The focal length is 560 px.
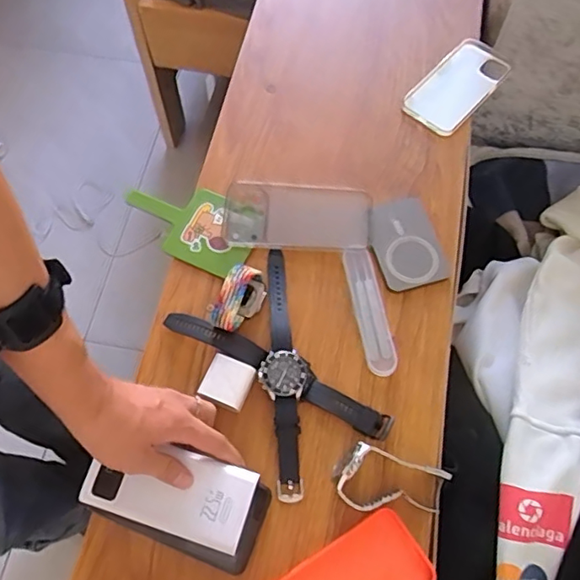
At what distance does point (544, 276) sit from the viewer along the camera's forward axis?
0.654 metres

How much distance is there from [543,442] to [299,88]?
0.498 m

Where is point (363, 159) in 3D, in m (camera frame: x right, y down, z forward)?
(0.086, -0.151, 0.651)

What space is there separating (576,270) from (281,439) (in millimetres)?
408

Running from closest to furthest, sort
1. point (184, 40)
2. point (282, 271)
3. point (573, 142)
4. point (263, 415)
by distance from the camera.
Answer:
point (263, 415)
point (282, 271)
point (573, 142)
point (184, 40)

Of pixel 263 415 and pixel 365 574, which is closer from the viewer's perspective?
pixel 365 574

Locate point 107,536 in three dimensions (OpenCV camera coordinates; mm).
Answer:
(-165, 223, 506)

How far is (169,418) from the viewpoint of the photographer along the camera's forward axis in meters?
0.448

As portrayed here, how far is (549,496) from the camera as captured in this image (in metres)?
0.540

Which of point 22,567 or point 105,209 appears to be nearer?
point 22,567

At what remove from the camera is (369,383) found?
1.806ft

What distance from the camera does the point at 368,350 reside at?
0.558m

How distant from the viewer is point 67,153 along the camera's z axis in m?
1.518

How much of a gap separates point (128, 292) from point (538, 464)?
992 millimetres

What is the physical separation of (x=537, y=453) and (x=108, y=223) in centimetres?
111.9

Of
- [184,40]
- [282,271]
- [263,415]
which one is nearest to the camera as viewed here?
[263,415]

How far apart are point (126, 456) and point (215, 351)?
0.471ft

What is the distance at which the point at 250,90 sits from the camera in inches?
27.87

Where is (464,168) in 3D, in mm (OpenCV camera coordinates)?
(200, -140, 643)

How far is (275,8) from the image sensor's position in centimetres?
76.5

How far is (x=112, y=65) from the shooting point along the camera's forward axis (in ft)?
5.058

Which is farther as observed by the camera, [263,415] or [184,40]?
[184,40]

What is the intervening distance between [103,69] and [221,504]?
4.637 ft
